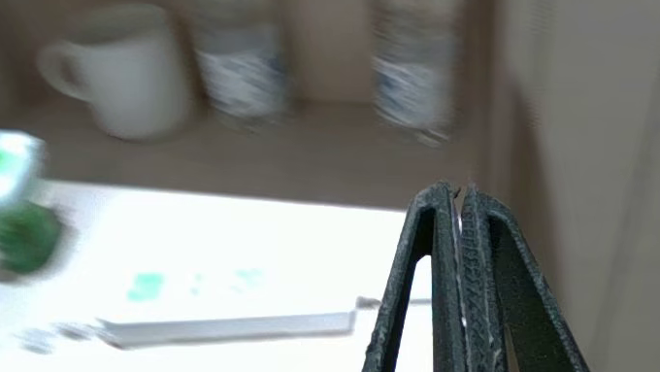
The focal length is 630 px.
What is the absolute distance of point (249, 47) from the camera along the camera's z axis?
0.516 meters

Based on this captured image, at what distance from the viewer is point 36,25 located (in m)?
0.662

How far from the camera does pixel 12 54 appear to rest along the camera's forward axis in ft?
2.116

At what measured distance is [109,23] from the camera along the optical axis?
0.633 metres

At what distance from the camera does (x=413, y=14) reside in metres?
0.458

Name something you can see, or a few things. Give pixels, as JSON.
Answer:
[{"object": "power strip", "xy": [228, 324]}]
